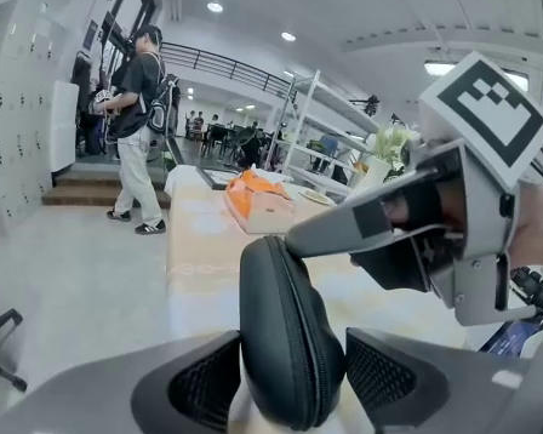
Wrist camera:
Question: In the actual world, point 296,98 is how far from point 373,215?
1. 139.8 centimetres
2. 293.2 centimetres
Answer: 2

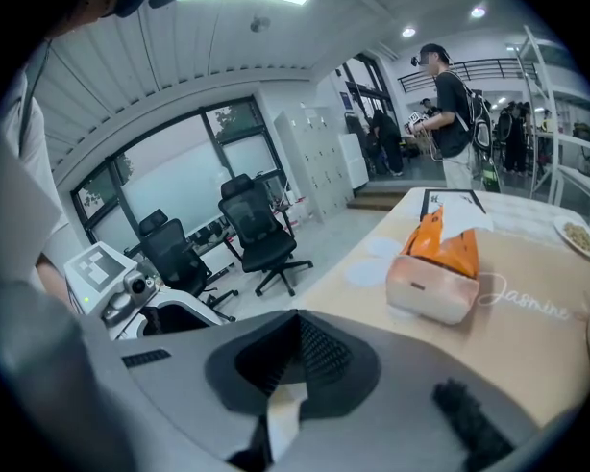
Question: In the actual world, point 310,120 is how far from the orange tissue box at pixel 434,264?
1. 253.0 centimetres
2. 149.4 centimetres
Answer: 1

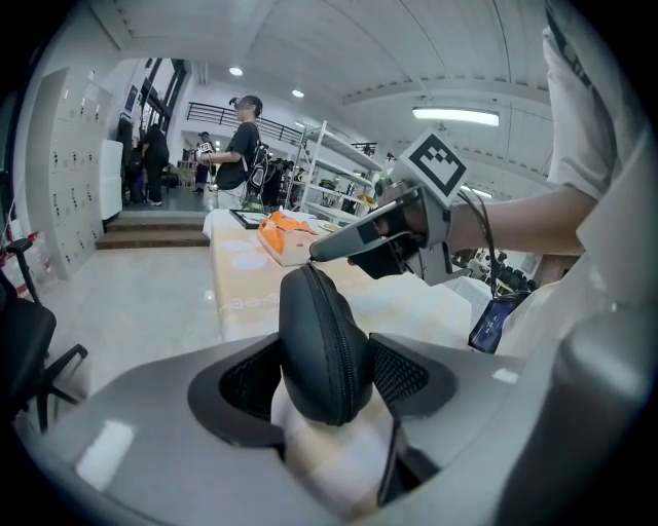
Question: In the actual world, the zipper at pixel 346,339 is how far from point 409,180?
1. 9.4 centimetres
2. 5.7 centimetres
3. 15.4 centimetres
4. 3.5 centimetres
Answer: 3

